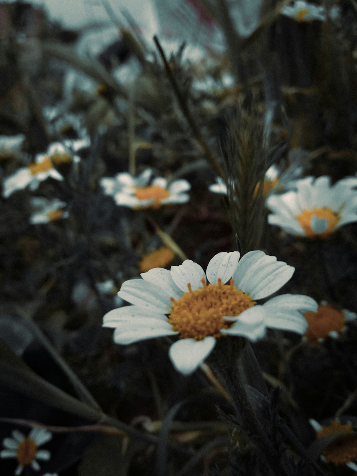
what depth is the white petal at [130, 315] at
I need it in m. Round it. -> 0.11 m.
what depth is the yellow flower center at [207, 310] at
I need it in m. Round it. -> 0.11 m.
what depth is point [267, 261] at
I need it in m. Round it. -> 0.11 m.
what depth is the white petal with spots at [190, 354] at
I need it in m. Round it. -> 0.10 m.
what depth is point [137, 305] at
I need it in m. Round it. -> 0.11 m.
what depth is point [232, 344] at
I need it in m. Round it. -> 0.11 m.
